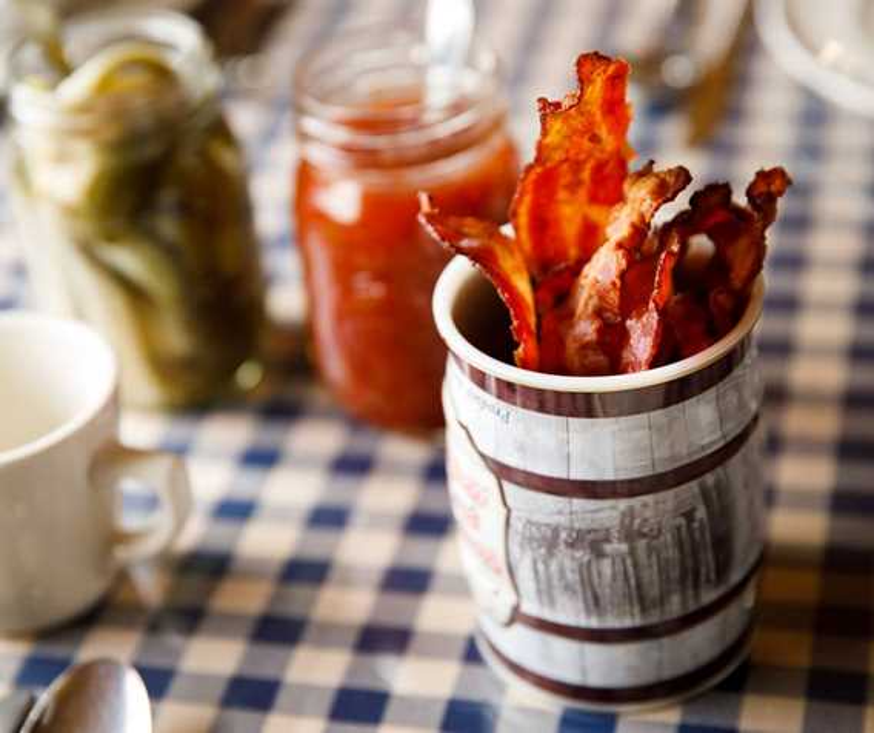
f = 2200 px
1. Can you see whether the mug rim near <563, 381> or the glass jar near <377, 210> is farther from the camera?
The glass jar
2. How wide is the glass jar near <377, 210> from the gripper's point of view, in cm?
6.6 centimeters
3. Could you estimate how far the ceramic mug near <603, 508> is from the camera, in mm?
558 millimeters
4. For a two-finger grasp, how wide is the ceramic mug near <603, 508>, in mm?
83 millimeters
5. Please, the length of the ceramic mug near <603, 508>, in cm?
12.6 centimeters
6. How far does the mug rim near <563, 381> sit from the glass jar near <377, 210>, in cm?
16.9 centimeters
